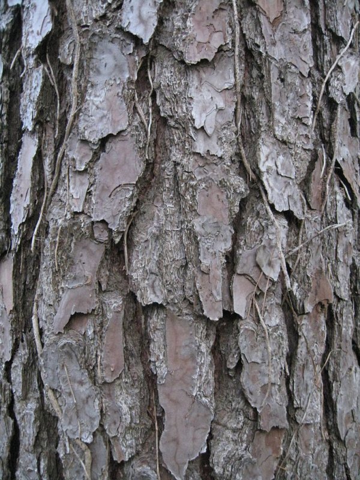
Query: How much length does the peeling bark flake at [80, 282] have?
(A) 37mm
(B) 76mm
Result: B
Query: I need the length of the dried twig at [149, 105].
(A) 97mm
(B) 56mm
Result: A
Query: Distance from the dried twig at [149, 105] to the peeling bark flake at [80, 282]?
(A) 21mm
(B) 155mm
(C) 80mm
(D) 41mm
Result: B
